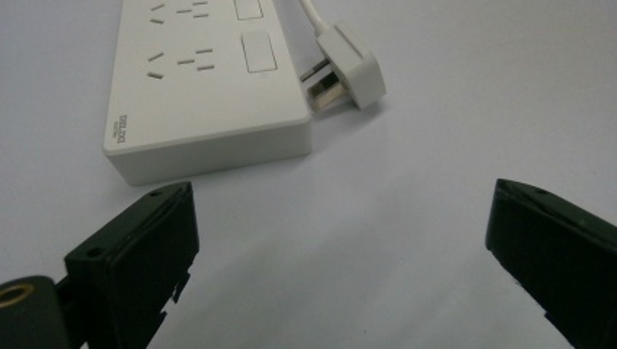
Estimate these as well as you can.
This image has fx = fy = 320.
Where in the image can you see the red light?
I don't see the red light anywhere in the frame.

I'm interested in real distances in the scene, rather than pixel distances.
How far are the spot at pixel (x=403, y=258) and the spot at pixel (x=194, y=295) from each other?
0.084 m

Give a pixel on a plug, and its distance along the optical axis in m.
(x=348, y=69), 0.145 m

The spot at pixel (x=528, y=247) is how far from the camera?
0.076 m

